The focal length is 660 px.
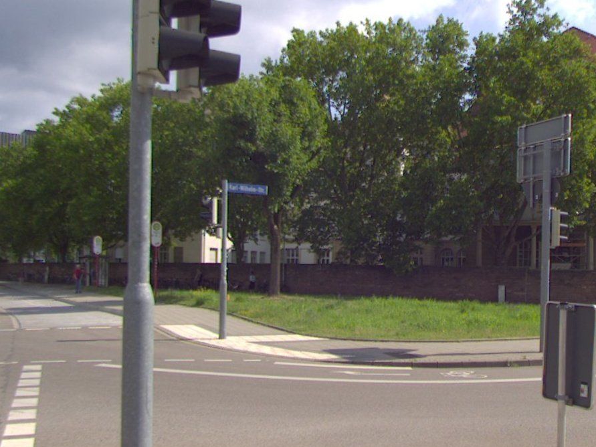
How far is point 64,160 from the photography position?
59574 mm

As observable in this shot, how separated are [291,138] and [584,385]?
69.3 feet

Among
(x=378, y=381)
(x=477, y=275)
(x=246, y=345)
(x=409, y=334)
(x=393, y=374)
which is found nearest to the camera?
(x=378, y=381)

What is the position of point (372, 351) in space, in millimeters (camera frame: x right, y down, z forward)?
(1556, 2562, 13572)

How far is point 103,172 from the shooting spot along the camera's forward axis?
203 ft

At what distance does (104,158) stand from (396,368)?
168ft

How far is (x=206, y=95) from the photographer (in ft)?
13.1

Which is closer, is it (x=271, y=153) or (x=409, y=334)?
(x=409, y=334)

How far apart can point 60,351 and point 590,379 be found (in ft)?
30.7

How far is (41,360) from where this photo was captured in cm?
1129

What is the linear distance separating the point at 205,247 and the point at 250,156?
160 ft

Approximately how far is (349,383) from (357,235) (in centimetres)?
3429

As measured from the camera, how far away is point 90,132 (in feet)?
195

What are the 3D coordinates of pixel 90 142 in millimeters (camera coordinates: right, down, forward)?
(-16984, -6398, 58830)

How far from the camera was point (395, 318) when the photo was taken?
1978 cm

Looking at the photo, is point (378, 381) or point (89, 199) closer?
point (378, 381)

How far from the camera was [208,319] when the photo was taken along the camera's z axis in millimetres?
19297

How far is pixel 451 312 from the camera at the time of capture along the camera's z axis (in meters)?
22.8

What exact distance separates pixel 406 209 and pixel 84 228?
1082 inches

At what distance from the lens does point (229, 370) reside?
10906 mm

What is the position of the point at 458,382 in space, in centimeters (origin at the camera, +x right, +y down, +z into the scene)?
(255, 242, 1020)

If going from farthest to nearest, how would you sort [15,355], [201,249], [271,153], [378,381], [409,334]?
[201,249] > [271,153] > [409,334] > [15,355] > [378,381]

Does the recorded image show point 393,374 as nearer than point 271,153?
Yes
